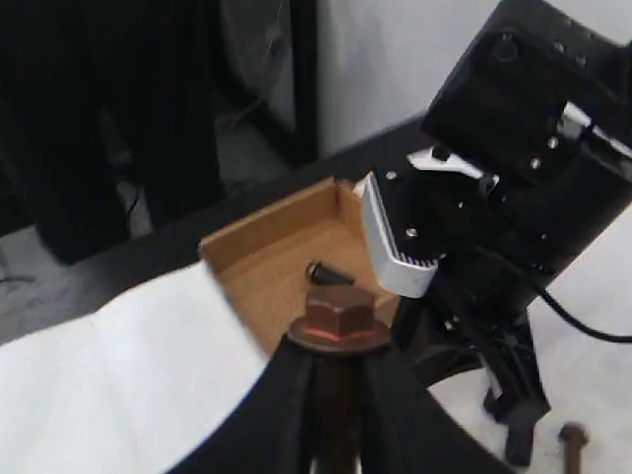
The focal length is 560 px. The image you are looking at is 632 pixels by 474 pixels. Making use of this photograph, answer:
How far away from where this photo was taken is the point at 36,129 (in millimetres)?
850

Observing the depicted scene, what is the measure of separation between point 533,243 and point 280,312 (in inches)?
10.70

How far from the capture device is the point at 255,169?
1837mm

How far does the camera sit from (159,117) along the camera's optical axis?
93.1 centimetres

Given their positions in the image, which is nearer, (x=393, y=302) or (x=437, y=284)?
(x=437, y=284)

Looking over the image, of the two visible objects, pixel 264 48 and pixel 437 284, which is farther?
pixel 264 48

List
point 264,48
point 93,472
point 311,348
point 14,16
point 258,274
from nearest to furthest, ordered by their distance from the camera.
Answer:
point 311,348
point 93,472
point 258,274
point 14,16
point 264,48

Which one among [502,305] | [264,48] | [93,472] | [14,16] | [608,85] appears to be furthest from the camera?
[264,48]

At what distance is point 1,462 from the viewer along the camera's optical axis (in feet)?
1.381

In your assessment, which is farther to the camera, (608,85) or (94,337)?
(94,337)

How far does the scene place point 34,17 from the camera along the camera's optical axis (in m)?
0.751

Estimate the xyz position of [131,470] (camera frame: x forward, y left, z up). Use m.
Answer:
(0.411, 0.132, -0.166)

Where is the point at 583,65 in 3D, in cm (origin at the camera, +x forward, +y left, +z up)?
(23.7, -11.4, 7.3)

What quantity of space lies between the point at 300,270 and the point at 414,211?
0.253m

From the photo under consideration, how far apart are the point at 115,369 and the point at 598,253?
0.449 metres

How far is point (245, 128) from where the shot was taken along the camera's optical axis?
201.1 cm

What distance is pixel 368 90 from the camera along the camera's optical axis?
134.3 cm

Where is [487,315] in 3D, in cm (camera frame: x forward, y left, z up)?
(30.9, -9.4, -4.3)

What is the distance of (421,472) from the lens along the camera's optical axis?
70mm

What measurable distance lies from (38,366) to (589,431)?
0.436 m

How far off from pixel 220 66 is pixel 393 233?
6.301 ft

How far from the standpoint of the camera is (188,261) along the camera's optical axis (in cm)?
56.1

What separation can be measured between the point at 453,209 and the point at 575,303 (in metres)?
0.260
